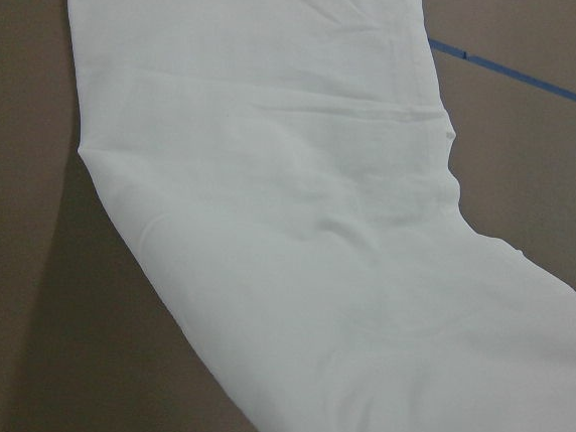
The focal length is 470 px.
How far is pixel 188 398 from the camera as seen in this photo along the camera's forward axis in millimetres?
340

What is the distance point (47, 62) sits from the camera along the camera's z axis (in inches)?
13.40

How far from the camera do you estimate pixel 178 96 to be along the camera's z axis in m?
0.37

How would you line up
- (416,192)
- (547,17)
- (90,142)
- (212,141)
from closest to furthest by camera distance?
(90,142), (212,141), (416,192), (547,17)

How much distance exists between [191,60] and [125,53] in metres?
0.05

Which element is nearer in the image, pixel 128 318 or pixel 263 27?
pixel 128 318

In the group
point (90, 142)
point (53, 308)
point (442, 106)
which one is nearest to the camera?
point (53, 308)

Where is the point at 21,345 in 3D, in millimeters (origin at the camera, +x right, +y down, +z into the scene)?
(-173, 84, 307)

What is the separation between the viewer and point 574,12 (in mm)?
593

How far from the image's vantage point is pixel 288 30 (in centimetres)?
41.3

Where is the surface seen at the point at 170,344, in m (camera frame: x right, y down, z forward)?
(-0.085, 0.094, 0.341)

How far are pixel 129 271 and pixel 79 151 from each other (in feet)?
0.30

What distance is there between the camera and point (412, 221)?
44.5 cm

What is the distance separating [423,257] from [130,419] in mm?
291

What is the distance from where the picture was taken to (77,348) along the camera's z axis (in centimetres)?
31.9

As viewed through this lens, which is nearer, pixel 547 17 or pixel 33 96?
pixel 33 96

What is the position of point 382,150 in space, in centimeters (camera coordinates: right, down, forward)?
(8.6, -6.0, 42.9)

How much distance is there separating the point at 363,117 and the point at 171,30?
17.8cm

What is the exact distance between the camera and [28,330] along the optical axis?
0.31 m

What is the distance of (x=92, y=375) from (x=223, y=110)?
0.22 meters

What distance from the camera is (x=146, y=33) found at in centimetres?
36.8

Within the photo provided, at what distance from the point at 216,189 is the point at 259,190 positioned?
3.5 centimetres

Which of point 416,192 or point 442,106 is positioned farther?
point 442,106
